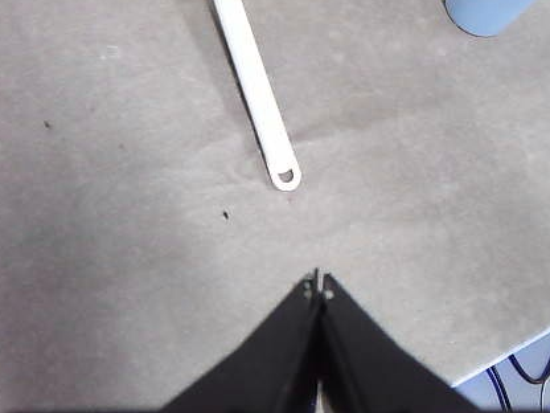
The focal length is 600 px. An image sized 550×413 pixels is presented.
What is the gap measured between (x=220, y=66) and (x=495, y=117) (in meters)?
0.21

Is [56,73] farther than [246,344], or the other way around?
[56,73]

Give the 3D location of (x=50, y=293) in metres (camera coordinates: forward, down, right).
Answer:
(0.346, 0.047, -0.123)

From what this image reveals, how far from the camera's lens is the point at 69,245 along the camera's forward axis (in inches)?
14.05

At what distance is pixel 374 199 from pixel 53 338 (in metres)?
0.21

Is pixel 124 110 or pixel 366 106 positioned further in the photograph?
pixel 366 106

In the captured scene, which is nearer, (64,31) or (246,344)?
(246,344)

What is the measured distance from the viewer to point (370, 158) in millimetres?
419

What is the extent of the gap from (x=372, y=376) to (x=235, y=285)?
282 millimetres

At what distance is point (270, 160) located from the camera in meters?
0.39

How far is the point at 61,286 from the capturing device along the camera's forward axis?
348 mm

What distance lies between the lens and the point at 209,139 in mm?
400

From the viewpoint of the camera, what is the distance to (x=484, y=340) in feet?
1.26

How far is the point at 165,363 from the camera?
0.34m

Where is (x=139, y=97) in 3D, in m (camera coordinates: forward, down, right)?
(0.402, -0.073, -0.089)

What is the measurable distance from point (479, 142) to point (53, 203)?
0.30 meters

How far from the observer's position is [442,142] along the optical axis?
43.7 centimetres

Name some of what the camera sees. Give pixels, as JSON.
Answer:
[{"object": "dark cable", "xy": [536, 381]}]
